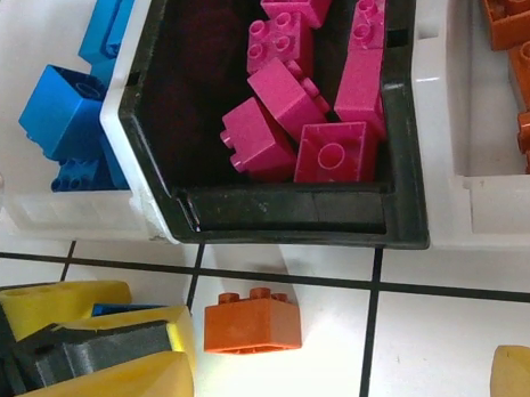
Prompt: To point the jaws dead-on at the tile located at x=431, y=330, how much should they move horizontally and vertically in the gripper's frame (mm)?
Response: Move the gripper 40 mm right and 56 mm down.

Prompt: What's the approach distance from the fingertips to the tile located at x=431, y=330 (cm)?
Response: The tile located at x=431, y=330: 7.7 cm.

